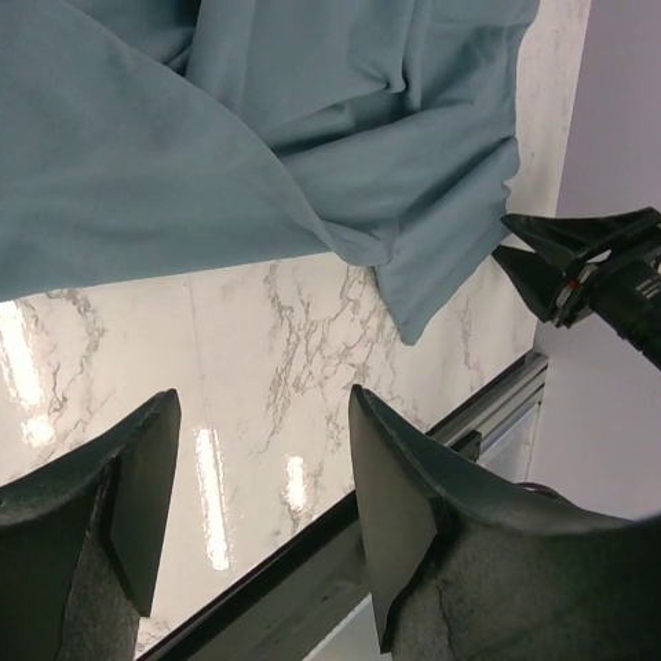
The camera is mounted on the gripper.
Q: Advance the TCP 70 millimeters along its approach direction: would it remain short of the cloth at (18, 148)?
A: Yes.
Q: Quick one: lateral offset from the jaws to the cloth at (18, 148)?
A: 86 millimeters left, more or less.
